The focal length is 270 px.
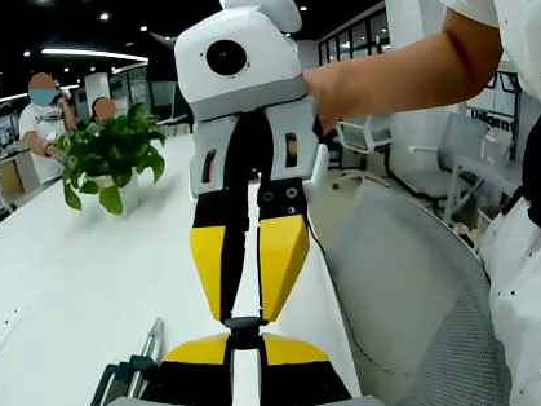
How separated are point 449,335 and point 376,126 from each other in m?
2.258

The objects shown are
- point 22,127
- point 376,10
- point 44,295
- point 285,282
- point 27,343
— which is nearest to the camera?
point 285,282

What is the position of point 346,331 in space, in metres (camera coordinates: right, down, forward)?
(0.113, 0.181, 0.350)

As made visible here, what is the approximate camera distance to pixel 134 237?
59.2 cm

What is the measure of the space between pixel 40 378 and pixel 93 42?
6235 mm

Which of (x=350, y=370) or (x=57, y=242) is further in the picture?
(x=57, y=242)

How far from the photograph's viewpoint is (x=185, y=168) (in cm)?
107.6

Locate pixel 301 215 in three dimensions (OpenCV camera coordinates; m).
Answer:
(0.014, 0.006, 0.126)

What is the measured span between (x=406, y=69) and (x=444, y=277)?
0.227 m

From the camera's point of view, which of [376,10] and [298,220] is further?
[376,10]

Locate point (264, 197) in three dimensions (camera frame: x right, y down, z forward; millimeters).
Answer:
(-3, -3, 138)

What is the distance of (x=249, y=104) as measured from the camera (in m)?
0.165

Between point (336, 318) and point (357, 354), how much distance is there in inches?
2.59

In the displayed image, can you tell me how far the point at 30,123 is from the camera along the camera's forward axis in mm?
1072

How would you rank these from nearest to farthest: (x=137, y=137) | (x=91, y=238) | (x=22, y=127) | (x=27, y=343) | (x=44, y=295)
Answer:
(x=27, y=343) → (x=44, y=295) → (x=91, y=238) → (x=137, y=137) → (x=22, y=127)

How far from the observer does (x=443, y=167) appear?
1770 millimetres

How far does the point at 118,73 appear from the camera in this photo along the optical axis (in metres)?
4.976

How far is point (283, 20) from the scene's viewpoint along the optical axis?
0.466ft

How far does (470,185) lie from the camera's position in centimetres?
145.1

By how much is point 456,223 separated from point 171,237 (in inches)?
68.85

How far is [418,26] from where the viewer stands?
5.480ft

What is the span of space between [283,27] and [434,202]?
73.05 inches
